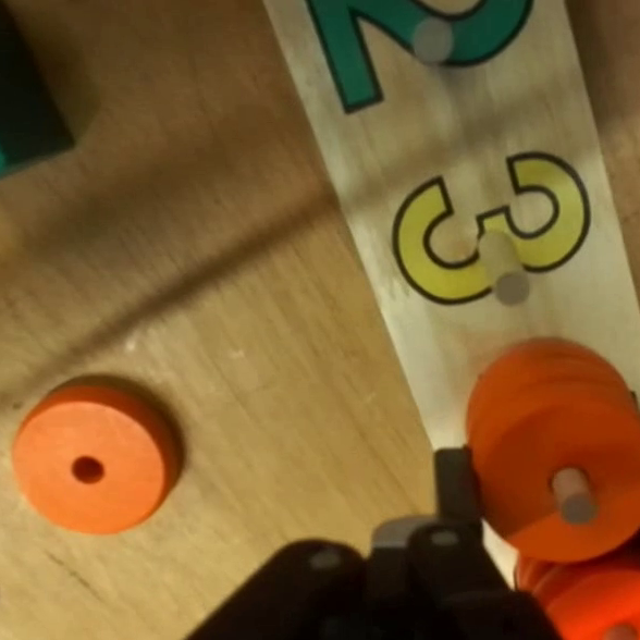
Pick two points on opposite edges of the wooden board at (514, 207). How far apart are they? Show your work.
Real size ≈ 5.5 cm
Edges: (357, 247), (608, 184)
Apparent size = √((608 − 357)² + (247 − 184)²) = 259 px
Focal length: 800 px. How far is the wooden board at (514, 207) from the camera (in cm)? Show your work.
Distance from the camera = focal length × real size / apparent size = 800 × 5.5 / 259 = 17.0 cm
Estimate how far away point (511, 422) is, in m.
0.154
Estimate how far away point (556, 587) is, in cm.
16.3
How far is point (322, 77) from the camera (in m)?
0.160
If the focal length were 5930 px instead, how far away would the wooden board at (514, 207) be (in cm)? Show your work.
Distance from the camera = focal length × real size / apparent size = 5930 × 5.5 / 259 = 125.9 cm
